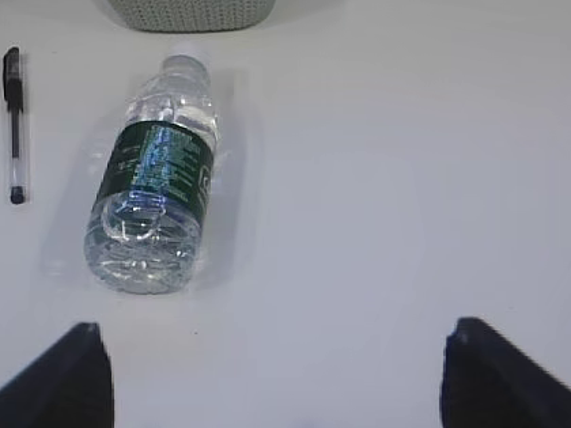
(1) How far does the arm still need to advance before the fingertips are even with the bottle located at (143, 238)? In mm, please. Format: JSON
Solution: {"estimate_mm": 204}
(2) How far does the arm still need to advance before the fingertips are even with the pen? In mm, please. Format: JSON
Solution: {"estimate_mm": 385}
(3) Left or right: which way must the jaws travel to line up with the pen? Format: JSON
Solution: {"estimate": "left"}
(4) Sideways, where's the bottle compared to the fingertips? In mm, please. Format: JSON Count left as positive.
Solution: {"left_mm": 63}
